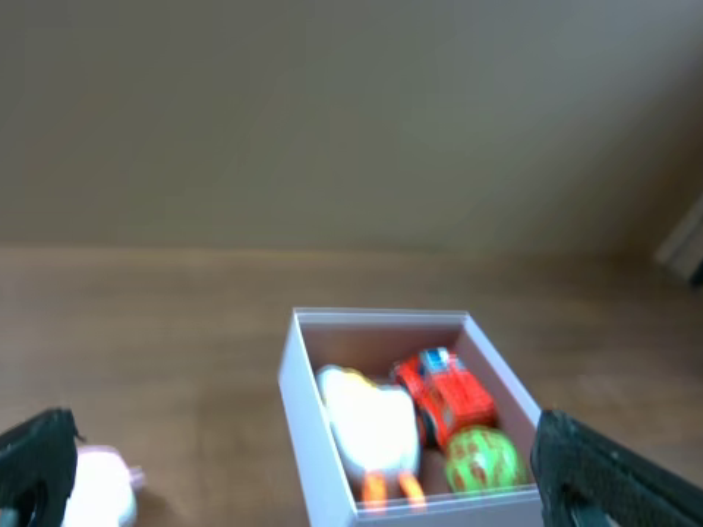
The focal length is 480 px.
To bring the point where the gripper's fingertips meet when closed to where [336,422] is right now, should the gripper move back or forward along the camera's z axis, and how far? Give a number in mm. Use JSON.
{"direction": "forward", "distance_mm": 292}

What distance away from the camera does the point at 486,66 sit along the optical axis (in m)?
0.646

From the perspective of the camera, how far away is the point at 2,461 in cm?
6.8

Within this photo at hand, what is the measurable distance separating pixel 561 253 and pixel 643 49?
0.359m

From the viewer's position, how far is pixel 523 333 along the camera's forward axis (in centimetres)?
67.2

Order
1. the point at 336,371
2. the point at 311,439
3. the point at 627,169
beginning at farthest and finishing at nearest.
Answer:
the point at 627,169, the point at 336,371, the point at 311,439

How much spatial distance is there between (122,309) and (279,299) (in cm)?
18.6

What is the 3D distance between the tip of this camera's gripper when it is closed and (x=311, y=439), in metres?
0.294

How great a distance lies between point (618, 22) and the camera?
678mm

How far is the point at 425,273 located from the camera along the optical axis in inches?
29.40

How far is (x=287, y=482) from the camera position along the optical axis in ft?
1.285

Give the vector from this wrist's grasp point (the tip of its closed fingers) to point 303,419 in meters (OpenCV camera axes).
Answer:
(-0.030, 0.094, 0.294)

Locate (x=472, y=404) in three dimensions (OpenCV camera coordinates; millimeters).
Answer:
(104, 124, 426)

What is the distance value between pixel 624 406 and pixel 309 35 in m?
0.570

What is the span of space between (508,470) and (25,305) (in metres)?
0.497

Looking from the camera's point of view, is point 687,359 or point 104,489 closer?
point 104,489

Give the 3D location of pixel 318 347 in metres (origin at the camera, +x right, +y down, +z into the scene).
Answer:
(-0.033, 0.082, 0.461)

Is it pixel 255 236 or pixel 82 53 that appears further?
pixel 255 236

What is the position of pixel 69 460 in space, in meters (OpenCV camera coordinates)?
(-0.055, 0.039, 0.088)

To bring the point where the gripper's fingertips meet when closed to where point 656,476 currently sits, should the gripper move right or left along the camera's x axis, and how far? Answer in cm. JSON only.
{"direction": "right", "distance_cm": 5.2}

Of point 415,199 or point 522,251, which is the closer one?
point 415,199

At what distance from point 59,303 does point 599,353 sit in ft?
2.249

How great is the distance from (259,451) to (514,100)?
57.6 centimetres

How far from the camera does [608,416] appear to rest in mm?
568

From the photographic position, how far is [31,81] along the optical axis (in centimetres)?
46.4

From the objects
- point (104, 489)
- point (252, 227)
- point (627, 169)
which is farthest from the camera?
point (627, 169)

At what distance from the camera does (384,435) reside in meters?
0.370
